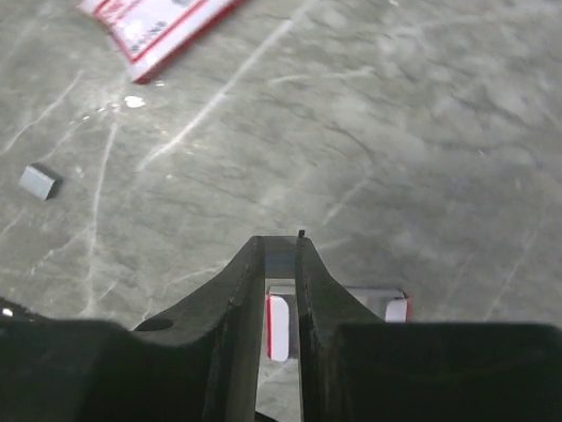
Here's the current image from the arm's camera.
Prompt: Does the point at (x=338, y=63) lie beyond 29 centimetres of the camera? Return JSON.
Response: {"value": false}

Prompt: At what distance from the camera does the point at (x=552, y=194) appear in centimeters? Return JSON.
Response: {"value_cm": 18.9}

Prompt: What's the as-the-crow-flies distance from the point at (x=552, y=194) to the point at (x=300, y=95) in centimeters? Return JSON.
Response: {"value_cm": 12.5}

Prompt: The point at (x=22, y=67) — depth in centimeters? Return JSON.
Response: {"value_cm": 19.6}

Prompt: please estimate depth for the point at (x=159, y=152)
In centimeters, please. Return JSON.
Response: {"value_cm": 20.2}

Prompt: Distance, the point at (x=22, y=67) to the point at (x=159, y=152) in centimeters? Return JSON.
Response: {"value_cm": 7.4}

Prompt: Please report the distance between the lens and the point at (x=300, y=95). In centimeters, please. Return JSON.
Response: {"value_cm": 18.7}

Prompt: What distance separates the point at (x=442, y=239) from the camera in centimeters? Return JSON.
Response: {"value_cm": 20.1}

